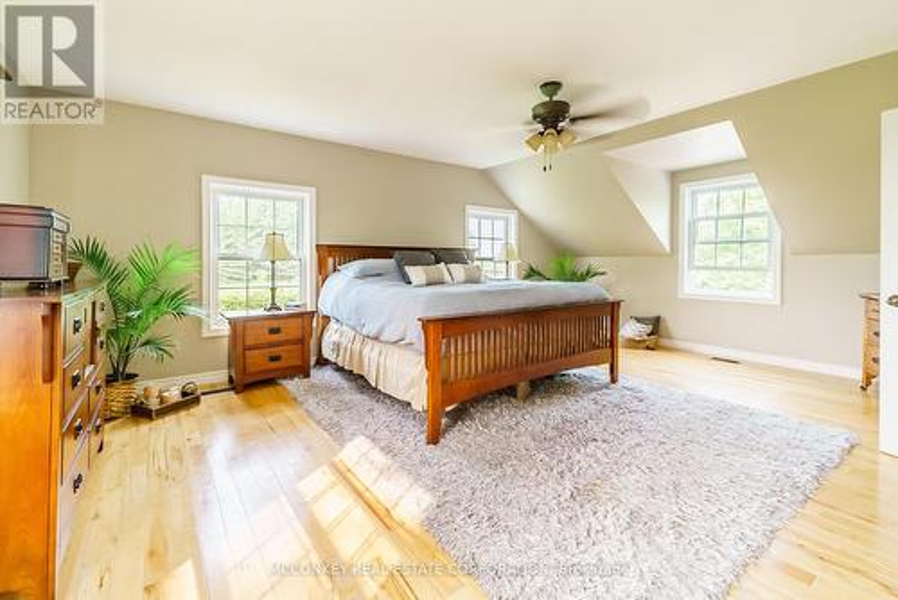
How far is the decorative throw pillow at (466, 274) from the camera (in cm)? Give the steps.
Edges: (448, 273), (481, 273)
True size ≈ 33.4 cm
Size in pixels = 481 - 448 = 33 px
Focal length ≈ 410 px
Distance from the camera = focal length · true size / size in pixels = 410 · 33.4 / 33 = 415.0 cm
